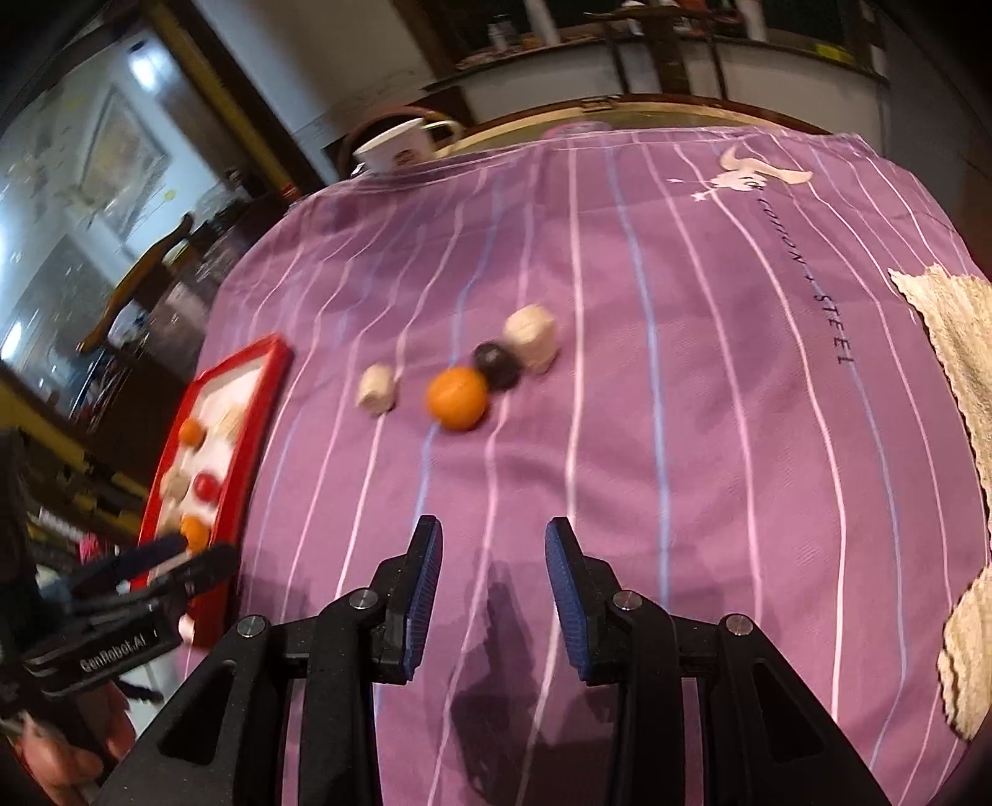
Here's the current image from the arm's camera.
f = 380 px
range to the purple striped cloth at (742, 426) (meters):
0.156
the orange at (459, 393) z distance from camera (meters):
0.202
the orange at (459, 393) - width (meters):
0.034
